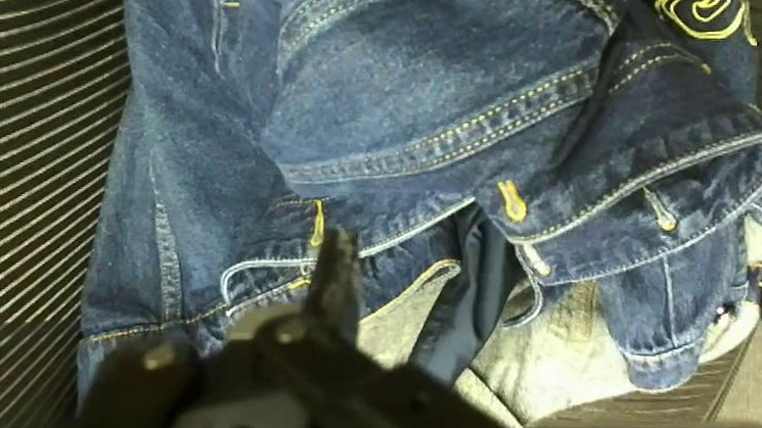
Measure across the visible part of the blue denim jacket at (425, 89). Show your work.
Real size: about 35.1 cm
Opposite edges: (132, 89), (754, 89)
Size in the image = 754 - 132 = 622 px
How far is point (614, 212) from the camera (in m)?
0.360
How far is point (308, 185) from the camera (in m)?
0.361
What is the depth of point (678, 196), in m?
0.347
